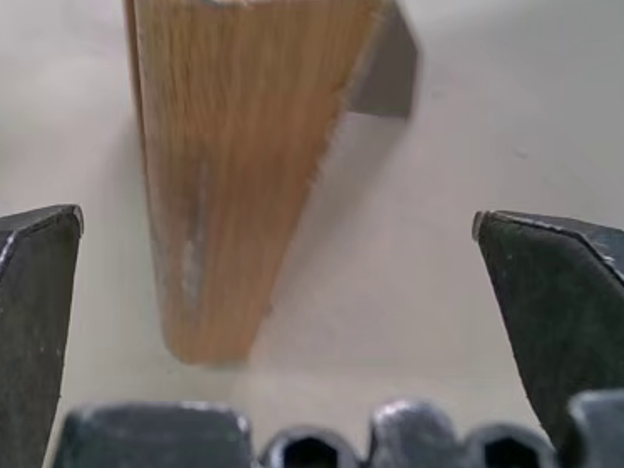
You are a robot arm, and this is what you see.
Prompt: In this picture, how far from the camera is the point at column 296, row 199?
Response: approximately 118 mm

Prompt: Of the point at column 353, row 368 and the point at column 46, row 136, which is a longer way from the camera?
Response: the point at column 46, row 136

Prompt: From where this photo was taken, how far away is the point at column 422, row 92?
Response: approximately 236 mm

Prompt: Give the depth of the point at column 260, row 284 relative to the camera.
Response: approximately 154 mm

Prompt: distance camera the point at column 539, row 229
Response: approximately 90 mm

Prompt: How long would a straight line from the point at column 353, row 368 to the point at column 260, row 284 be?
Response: approximately 61 mm

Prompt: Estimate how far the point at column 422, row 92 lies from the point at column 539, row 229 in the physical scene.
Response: approximately 154 mm

